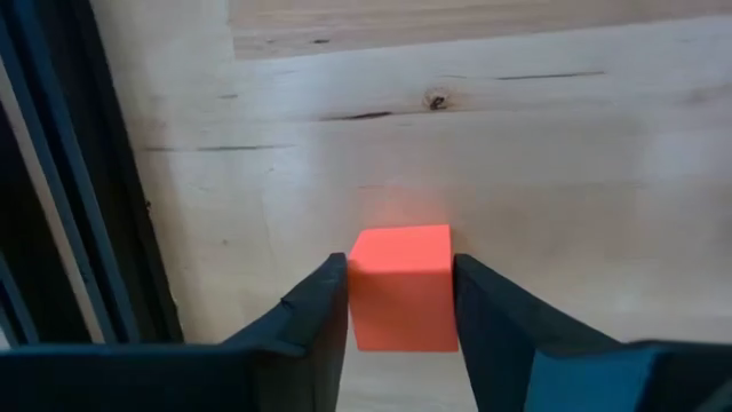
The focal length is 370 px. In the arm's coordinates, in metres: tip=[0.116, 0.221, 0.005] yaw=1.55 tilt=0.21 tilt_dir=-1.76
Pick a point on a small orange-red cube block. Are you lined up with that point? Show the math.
Small orange-red cube block: at (400, 259)
Spot straight below the gripper: (402, 273)
Offset right in the image ≈ 0.000 m
Offset up in the image ≈ 0.007 m
Image right, in the arm's axes = (cos(yaw), sin(yaw)) = (cos(1.55), sin(1.55)) = (0.021, 1.000)
Image up, in the arm's axes = (-sin(yaw), cos(yaw)) = (-1.000, 0.021)
Move = offset right · image right + offset up · image up = 0.000 · (0.021, 1.000) + 0.007 · (-1.000, 0.021) = (-0.007, 0.000) m
New position = tip + move = (0.116, 0.221) + (-0.007, 0.000) = (0.109, 0.221) m
Length of the move = √((-0.007)² + 0.000²) = 0.007 m
Lined up (within 0.02 m)? 0.007 < 0.02, so yes
